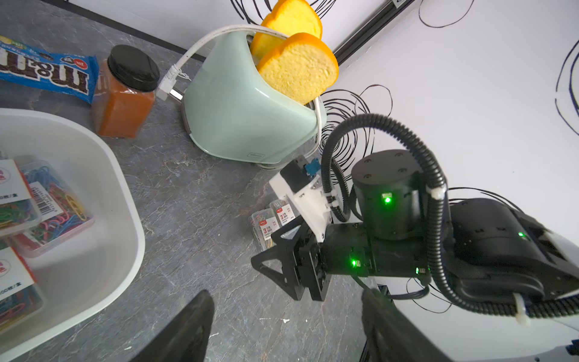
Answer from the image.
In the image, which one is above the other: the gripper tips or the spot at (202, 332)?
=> the gripper tips
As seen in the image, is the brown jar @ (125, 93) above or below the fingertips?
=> above
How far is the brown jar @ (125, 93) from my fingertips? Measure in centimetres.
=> 24 centimeters
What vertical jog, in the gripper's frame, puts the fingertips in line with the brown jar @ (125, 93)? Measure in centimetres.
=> 7 centimeters up
